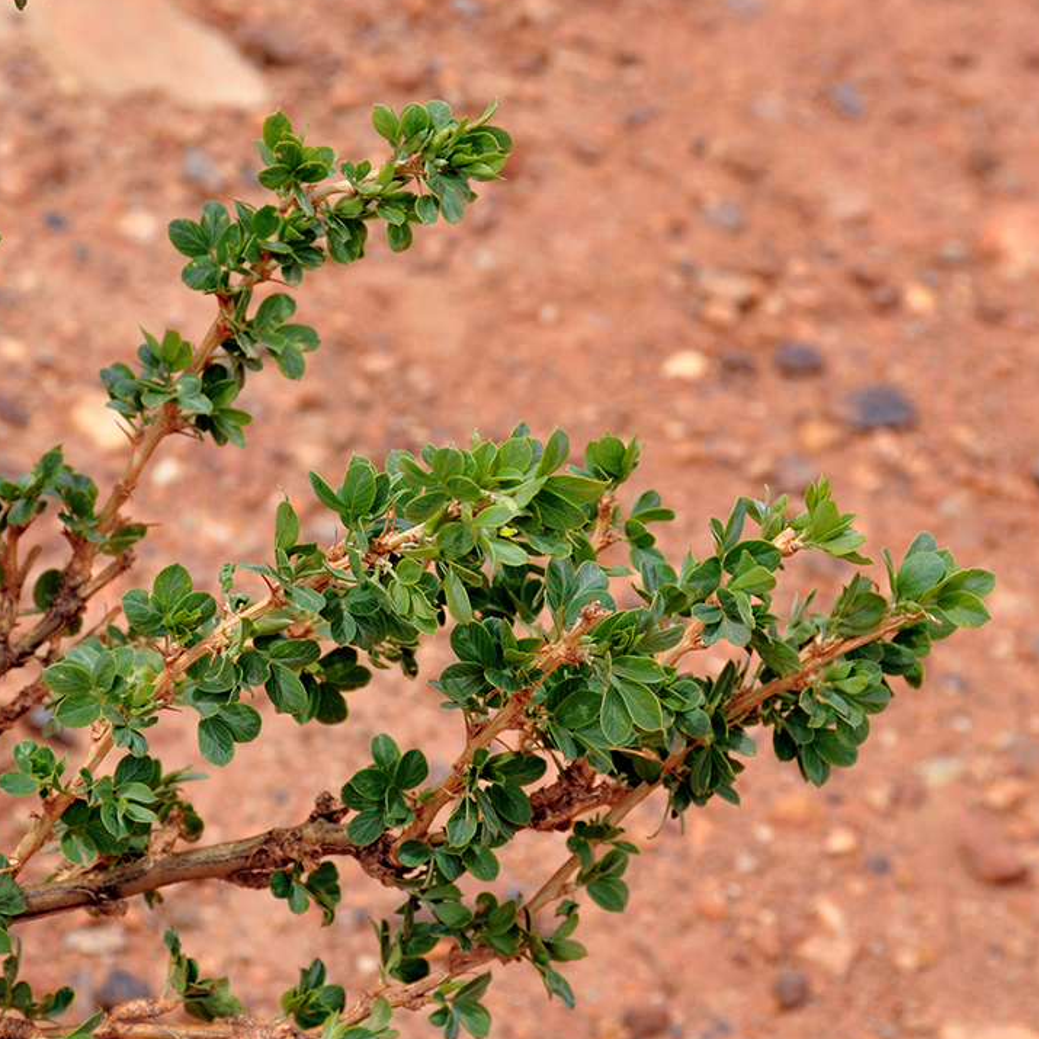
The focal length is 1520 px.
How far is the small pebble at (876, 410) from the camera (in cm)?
456.6
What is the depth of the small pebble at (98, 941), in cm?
329.1
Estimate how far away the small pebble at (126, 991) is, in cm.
319.7
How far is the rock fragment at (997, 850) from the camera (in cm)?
367.8
